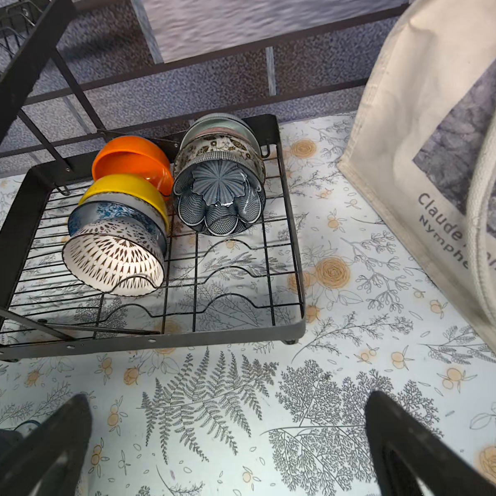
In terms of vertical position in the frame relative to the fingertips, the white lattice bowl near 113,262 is further up.
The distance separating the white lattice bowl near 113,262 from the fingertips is 12.6 inches.
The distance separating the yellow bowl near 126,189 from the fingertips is 11.2 inches.
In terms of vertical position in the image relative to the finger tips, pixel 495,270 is further up.
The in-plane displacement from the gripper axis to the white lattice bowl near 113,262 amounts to 6.1 inches left and 3.7 inches down.
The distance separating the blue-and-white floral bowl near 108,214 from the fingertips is 10.3 inches.
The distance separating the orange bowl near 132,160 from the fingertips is 14.0 inches.
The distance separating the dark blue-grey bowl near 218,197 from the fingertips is 12.6 inches.
